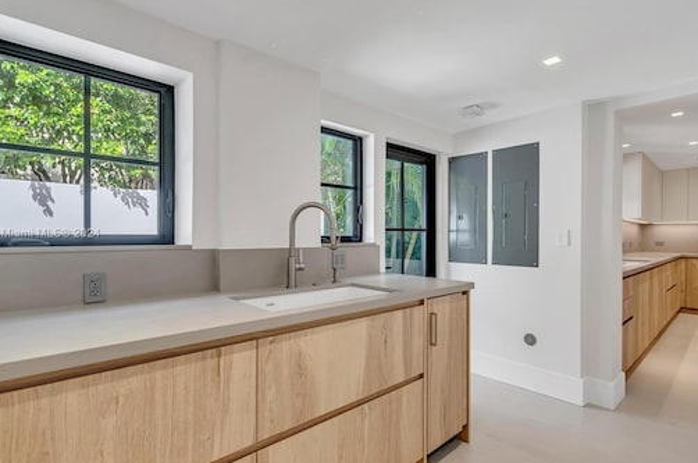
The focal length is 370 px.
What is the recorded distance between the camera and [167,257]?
5.79 feet

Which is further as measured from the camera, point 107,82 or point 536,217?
point 536,217

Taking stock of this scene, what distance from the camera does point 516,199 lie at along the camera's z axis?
2.99 m

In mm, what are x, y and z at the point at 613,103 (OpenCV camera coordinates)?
(1865, -897, 2527)

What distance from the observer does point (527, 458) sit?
1960mm

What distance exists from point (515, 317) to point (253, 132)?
96.4 inches

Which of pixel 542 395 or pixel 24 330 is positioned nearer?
pixel 24 330

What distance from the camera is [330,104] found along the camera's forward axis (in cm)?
249

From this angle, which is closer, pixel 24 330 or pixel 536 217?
pixel 24 330

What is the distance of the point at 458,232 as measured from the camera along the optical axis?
3.46m

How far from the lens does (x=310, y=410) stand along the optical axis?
1403 millimetres

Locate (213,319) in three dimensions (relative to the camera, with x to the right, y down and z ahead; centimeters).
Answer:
(-45, 30, 127)

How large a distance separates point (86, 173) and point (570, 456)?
2790mm

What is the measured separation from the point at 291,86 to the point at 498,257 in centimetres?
216

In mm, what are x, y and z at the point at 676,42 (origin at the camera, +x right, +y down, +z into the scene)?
(1602, -922, 1743)

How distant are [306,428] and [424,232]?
7.81 feet

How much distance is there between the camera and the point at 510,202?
9.96 feet

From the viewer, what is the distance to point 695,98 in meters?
2.22

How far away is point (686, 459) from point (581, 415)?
1.92ft

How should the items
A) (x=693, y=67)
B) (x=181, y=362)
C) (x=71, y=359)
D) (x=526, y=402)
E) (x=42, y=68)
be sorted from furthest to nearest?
(x=526, y=402), (x=693, y=67), (x=42, y=68), (x=181, y=362), (x=71, y=359)

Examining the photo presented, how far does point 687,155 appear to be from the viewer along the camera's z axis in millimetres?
4523

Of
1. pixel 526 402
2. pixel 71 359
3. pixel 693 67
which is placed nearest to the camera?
pixel 71 359

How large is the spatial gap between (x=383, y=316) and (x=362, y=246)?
101 centimetres
